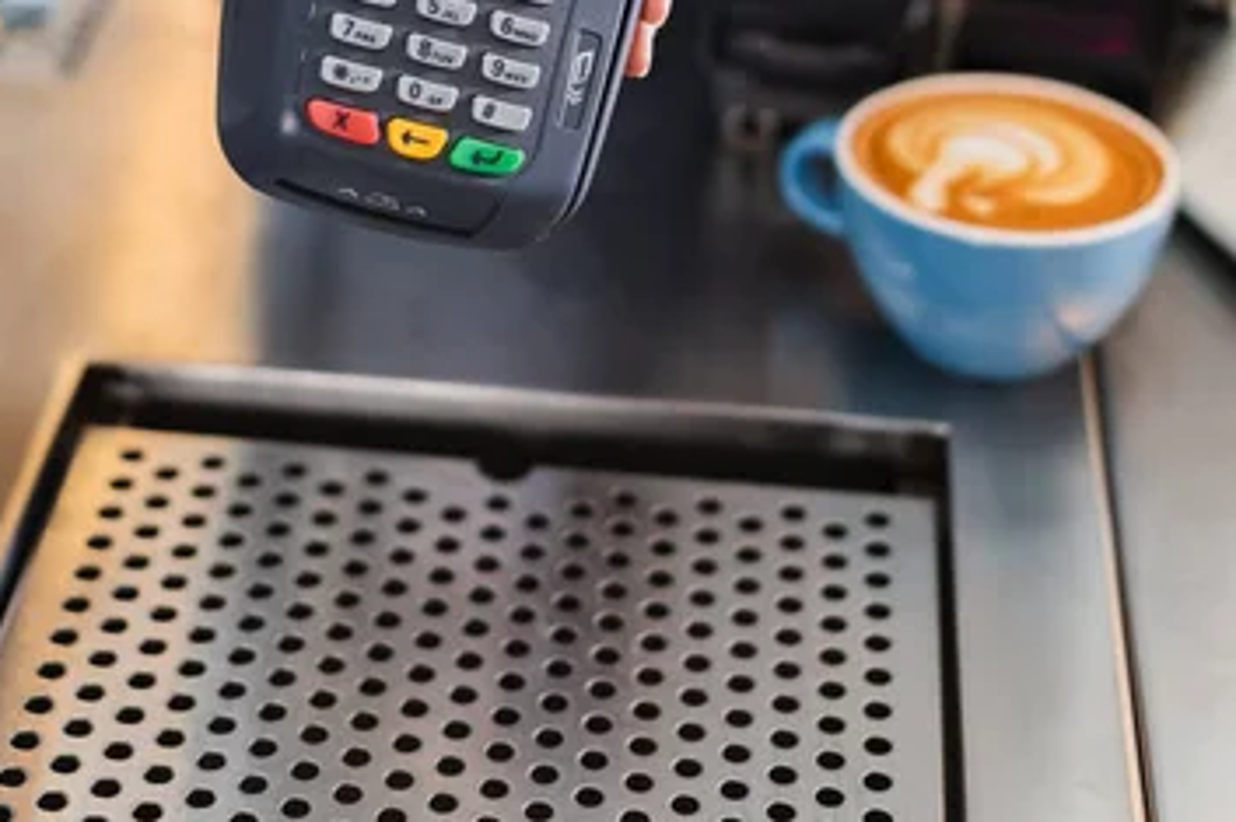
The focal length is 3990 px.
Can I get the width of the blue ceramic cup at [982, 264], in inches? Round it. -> Looks like 4 inches.
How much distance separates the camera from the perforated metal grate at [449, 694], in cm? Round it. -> 105 centimetres, roughly.
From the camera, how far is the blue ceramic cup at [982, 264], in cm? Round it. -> Roughly 113 centimetres from the viewpoint.
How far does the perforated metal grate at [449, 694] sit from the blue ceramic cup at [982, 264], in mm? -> Roughly 200 millimetres in a straight line.
